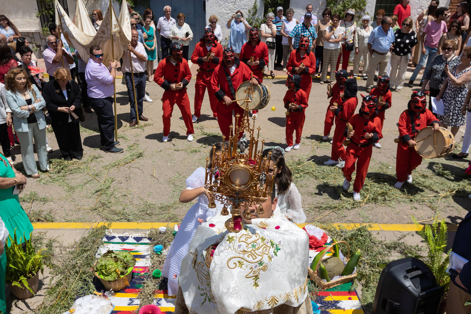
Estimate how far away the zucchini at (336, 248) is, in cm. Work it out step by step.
Edge pixels: (335, 239), (336, 256)
Physical size ≈ 22.7 cm
Size in the image = sqrt((336 - 335)^2 + (256 - 239)^2) = 17 px
Focal length ≈ 390 px
Depth = focal length * physical size / size in the image = 390 * 22.7 / 17 = 520.8 cm
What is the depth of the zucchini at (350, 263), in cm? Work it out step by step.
Edge pixels: (358, 249), (345, 275)
Physical size ≈ 37.1 cm
Size in the image = sqrt((358 - 345)^2 + (275 - 249)^2) = 29 px
Depth = focal length * physical size / size in the image = 390 * 37.1 / 29 = 498.9 cm
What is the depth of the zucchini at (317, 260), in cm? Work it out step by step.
Edge pixels: (323, 250), (311, 269)
Physical size ≈ 28.5 cm
Size in the image = sqrt((323 - 311)^2 + (269 - 250)^2) = 22 px
Depth = focal length * physical size / size in the image = 390 * 28.5 / 22 = 505.2 cm
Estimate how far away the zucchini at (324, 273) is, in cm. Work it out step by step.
Edge pixels: (321, 263), (328, 281)
Physical size ≈ 23.9 cm
Size in the image = sqrt((328 - 321)^2 + (281 - 263)^2) = 19 px
Depth = focal length * physical size / size in the image = 390 * 23.9 / 19 = 490.6 cm
